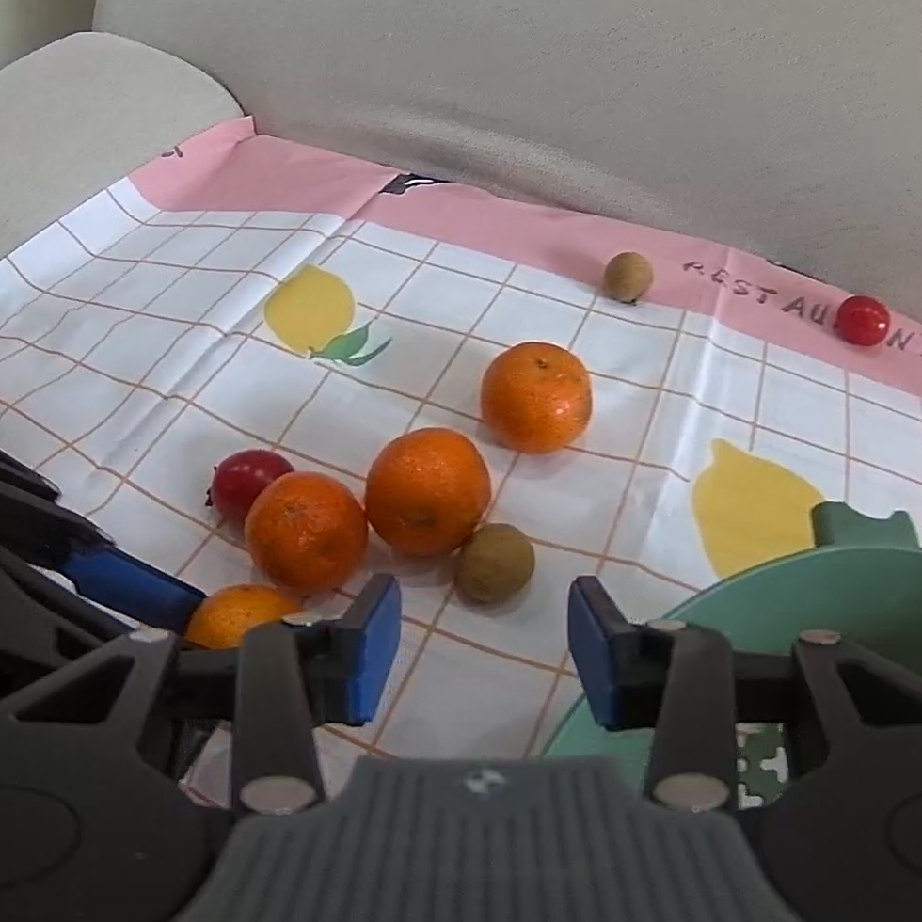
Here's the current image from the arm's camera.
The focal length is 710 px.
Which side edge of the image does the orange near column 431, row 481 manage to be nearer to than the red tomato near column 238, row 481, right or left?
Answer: Right.
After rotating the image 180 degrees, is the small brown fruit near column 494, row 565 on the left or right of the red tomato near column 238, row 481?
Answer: Left.
